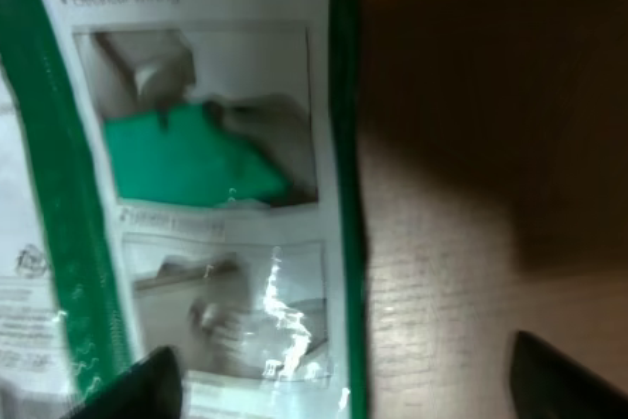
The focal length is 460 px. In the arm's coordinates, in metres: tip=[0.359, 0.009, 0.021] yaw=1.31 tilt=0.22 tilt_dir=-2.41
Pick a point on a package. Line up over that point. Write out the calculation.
Package: at (119, 91)
Spot straight below the gripper: (350, 320)
Error right in the picture: about -0.051 m
Error up in the picture: about 0.057 m
Picture right, in the arm's axes = (cos(yaw), sin(yaw)) = (cos(1.31), sin(1.31)) = (0.258, 0.966)
Picture up, in the arm's axes = (-sin(yaw), cos(yaw)) = (-0.966, 0.258)
Move = error right * picture right + error up * picture up = -0.051 * (0.258, 0.966) + 0.057 * (-0.966, 0.258) = (-0.068, -0.035) m
Goal = tip + move = (0.359, 0.009) + (-0.068, -0.035) = (0.291, -0.026) m
Length of the move = sqrt((-0.068)^2 + (-0.035)^2) = 0.076 m
Already lined up (within 0.02 m)? 0.076 >= 0.02, so no
